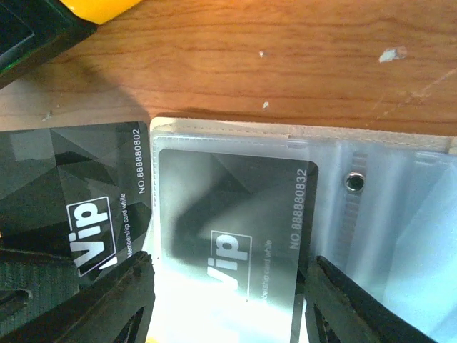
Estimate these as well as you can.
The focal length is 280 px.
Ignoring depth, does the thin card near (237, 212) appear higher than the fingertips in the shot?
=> Yes.
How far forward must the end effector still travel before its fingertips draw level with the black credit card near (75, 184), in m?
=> About 0.015 metres.
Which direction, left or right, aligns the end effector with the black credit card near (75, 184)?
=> Easy: left.
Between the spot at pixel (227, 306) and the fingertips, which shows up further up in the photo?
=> In the photo, the fingertips appear further up.
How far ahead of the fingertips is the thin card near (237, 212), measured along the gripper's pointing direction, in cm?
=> I'd say 0.7 centimetres.
